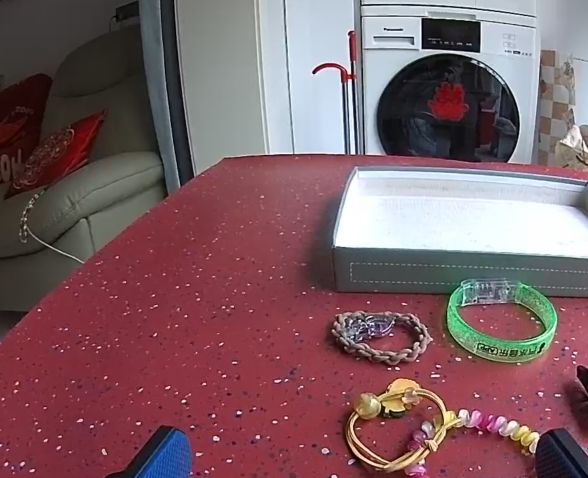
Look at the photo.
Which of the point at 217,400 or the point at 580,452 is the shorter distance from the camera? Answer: the point at 580,452
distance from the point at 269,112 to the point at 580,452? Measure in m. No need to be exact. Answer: about 1.23 m
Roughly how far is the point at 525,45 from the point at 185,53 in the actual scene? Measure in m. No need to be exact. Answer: about 1.08 m
